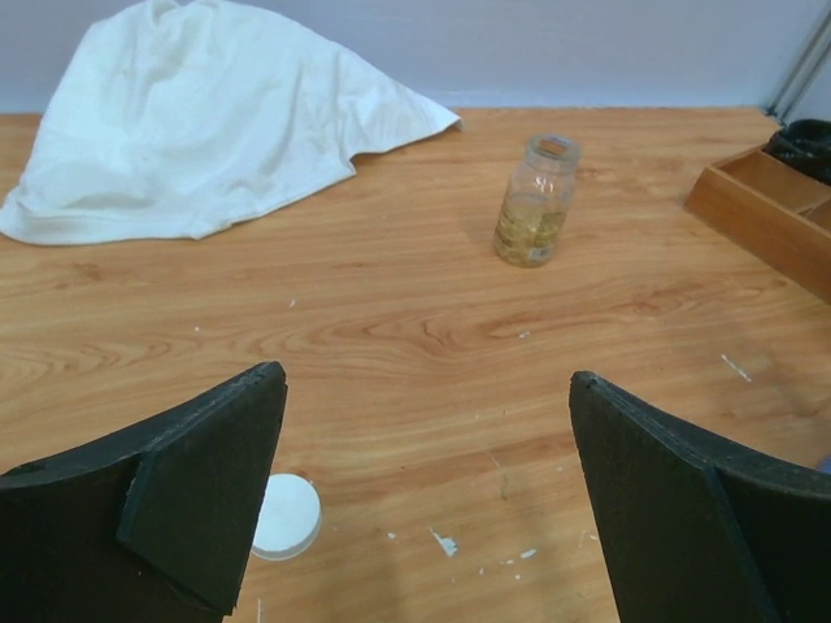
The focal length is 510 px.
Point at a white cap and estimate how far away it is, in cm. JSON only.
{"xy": [286, 515], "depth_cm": 24.7}
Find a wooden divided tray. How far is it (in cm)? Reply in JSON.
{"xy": [740, 214], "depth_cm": 46.4}
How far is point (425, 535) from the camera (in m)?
0.259
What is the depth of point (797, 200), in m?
0.488
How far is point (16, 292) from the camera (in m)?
0.336
